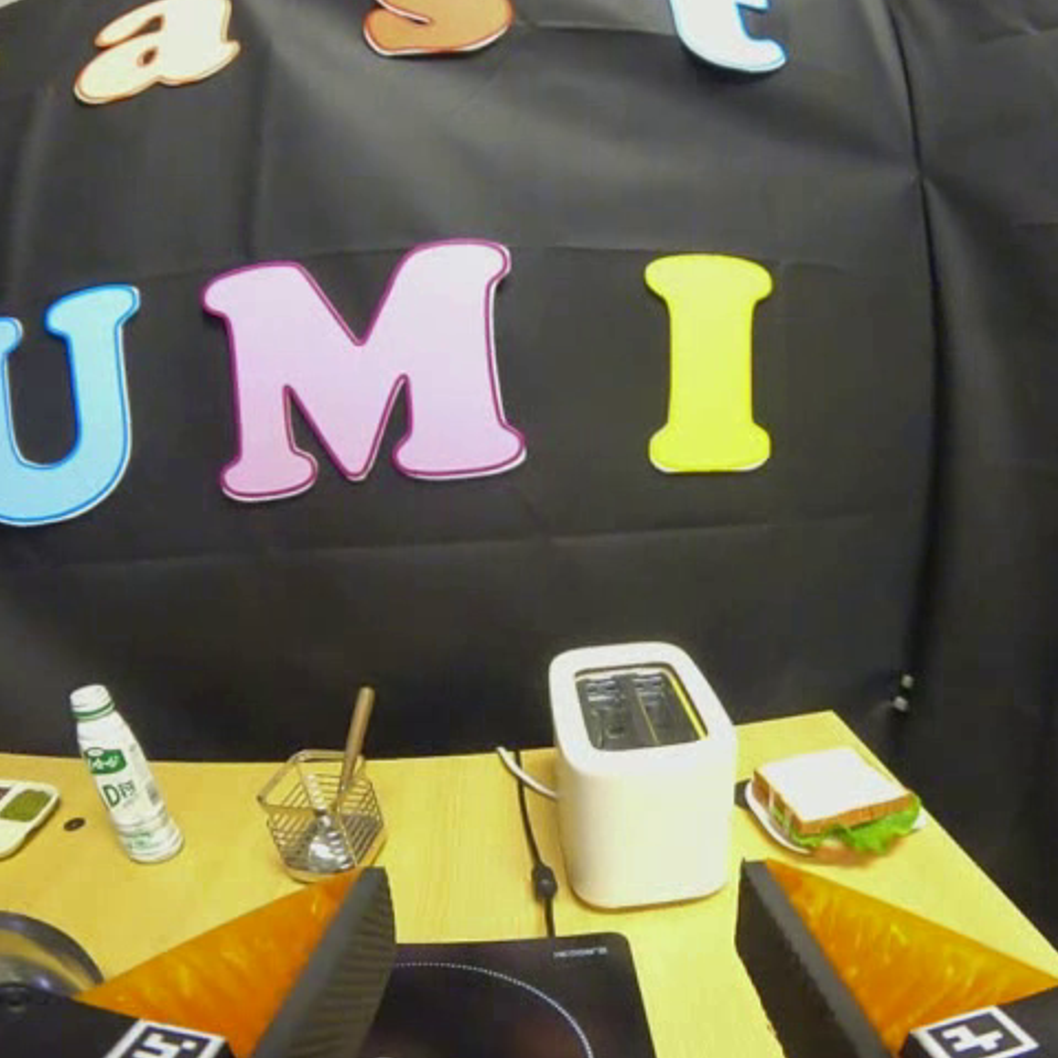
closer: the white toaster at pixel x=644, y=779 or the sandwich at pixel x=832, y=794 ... The white toaster
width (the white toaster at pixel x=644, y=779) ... 12.7 centimetres
